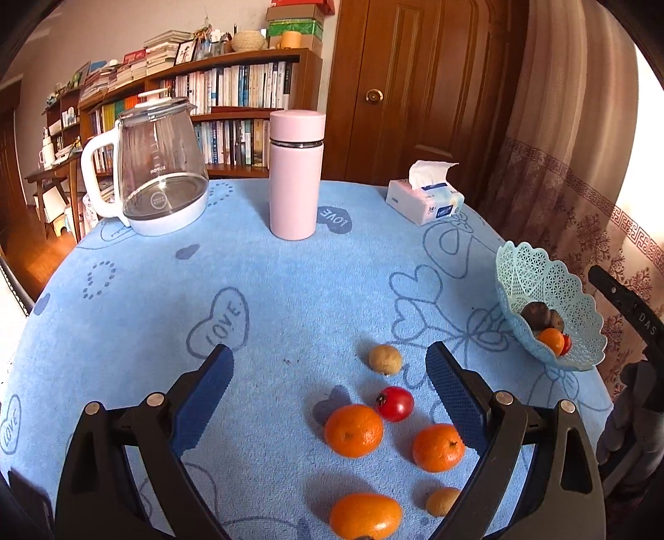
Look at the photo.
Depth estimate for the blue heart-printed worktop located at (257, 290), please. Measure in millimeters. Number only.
255

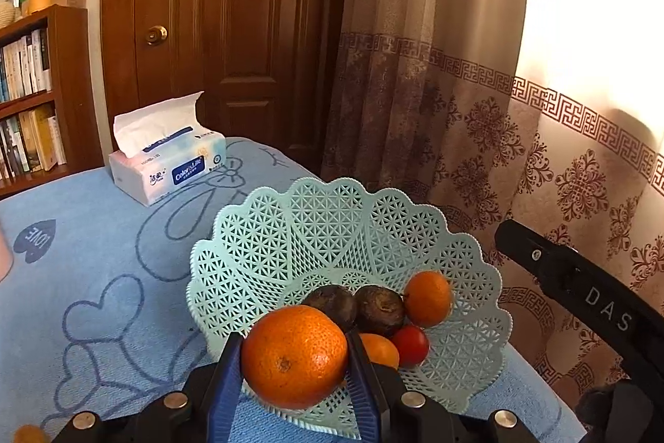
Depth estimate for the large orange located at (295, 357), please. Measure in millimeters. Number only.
99

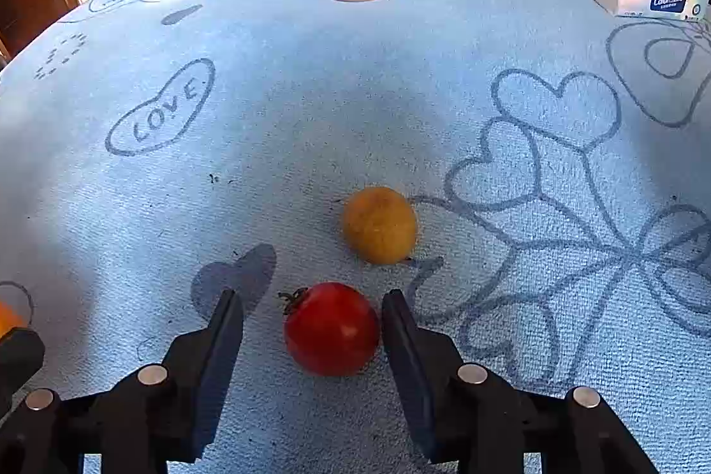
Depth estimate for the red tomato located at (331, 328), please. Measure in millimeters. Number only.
108

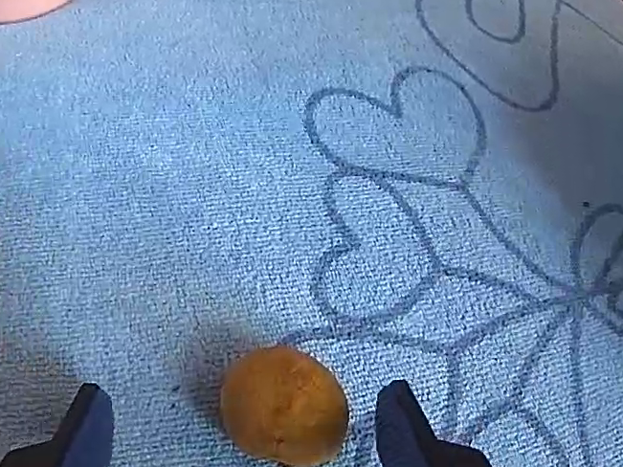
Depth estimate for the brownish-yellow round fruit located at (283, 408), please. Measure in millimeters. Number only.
116

